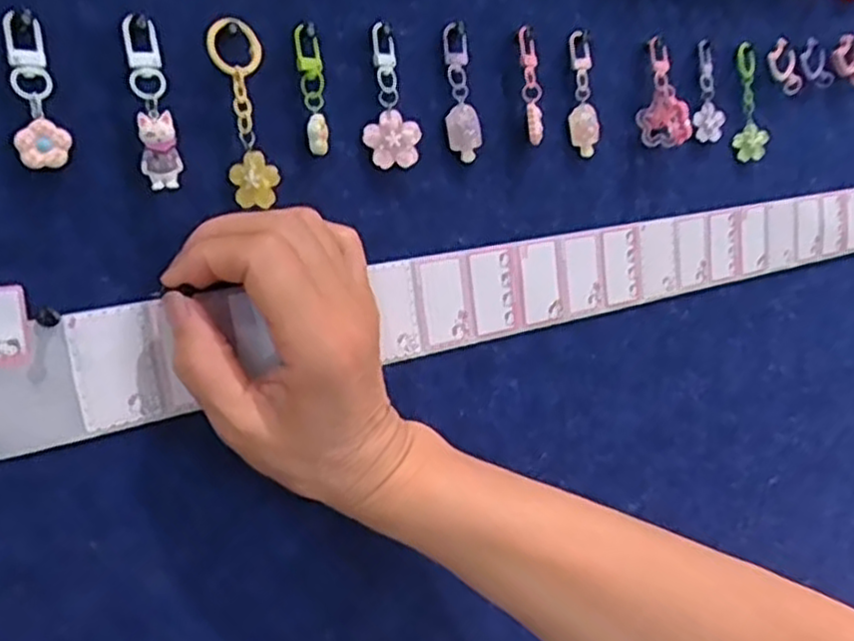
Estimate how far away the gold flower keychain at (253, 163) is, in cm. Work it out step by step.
Opposite edges: (228, 16), (262, 208)
Real size: about 8.5 cm
Size in the image = sqrt((262 - 228)^2 + (208 - 16)^2) = 195 px
Focal length: about 740 px
Depth = focal length * real size / size in the image = 740 * 8.5 / 195 = 32.3 cm
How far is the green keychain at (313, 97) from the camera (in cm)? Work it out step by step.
Opposite edges: (303, 21), (322, 156)
Real size: about 6.3 cm
Size in the image = sqrt((322 - 303)^2 + (156 - 21)^2) = 136 px
Depth = focal length * real size / size in the image = 740 * 6.3 / 136 = 34.3 cm
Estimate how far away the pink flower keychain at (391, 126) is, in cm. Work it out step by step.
Opposite edges: (387, 24), (376, 166)
Real size: about 7.0 cm
Size in the image = sqrt((387 - 376)^2 + (166 - 24)^2) = 142 px
Depth = focal length * real size / size in the image = 740 * 7.0 / 142 = 36.5 cm
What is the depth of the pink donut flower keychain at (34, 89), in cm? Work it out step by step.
Opposite edges: (30, 11), (46, 169)
Real size: about 6.0 cm
Size in the image = sqrt((46 - 30)^2 + (169 - 11)^2) = 159 px
Depth = focal length * real size / size in the image = 740 * 6.0 / 159 = 27.9 cm
